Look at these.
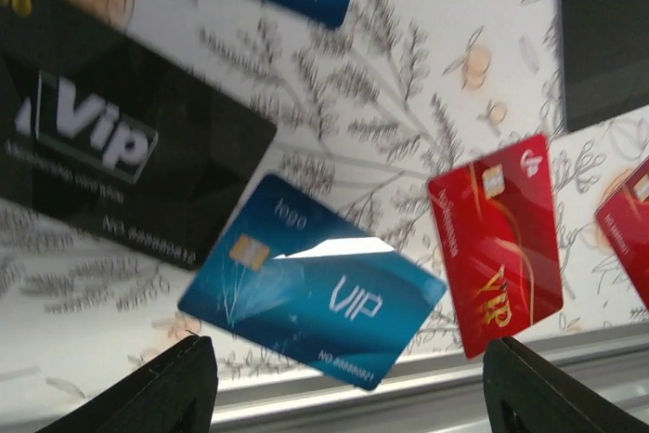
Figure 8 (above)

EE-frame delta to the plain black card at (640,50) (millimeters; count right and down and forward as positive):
[114, -63, 99]
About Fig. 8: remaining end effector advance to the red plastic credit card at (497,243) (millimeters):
70
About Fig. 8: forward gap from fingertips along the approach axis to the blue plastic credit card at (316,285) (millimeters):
44
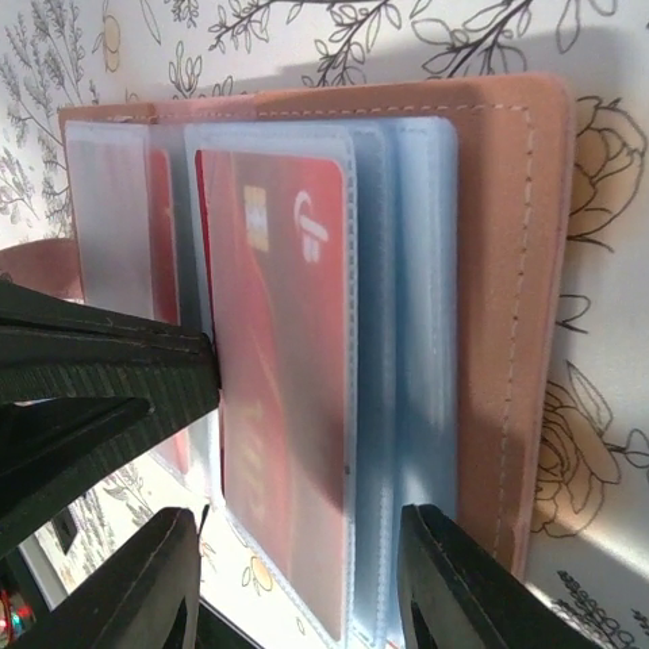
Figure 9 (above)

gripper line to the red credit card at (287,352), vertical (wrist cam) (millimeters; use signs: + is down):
-24
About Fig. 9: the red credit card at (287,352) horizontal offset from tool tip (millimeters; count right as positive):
-4
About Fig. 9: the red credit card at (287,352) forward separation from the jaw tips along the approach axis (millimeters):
19
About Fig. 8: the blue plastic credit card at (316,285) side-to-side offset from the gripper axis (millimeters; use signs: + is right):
-12
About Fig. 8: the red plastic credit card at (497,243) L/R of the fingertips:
right
